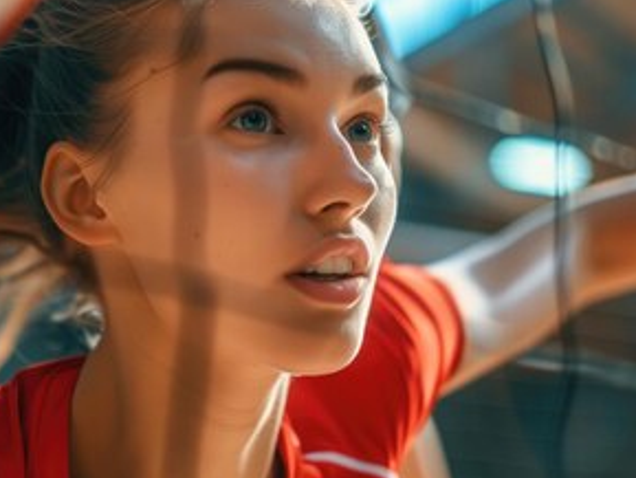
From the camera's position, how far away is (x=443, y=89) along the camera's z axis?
4.20 meters

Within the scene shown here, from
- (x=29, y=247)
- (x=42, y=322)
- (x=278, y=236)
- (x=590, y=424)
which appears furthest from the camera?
(x=590, y=424)

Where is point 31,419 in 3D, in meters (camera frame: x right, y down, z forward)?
(-0.16, 0.10, 0.86)

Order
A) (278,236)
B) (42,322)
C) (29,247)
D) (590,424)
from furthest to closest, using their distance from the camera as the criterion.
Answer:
(590,424)
(42,322)
(29,247)
(278,236)

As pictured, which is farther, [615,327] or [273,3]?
[615,327]

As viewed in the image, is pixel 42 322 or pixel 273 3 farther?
pixel 42 322

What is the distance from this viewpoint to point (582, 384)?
4126 mm

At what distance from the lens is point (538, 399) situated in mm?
4412

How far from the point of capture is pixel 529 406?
437 cm

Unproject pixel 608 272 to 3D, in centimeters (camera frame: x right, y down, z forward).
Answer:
(21, 2, 117)

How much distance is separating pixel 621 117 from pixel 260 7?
13.3 feet

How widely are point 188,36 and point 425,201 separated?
3180 millimetres

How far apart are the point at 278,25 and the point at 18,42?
20 centimetres

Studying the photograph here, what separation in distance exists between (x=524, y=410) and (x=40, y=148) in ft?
11.7

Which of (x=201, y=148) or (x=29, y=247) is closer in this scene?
(x=201, y=148)

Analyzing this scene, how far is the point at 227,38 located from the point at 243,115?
44mm

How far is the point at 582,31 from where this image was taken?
4589mm

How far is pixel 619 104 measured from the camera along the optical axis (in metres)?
4.72

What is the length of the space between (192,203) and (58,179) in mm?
110

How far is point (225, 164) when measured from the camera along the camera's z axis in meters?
0.77

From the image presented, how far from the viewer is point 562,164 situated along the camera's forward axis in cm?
114

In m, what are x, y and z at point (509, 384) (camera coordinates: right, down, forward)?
(0.52, 0.40, 4.33)

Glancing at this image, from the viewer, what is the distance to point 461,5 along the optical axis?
3712 millimetres
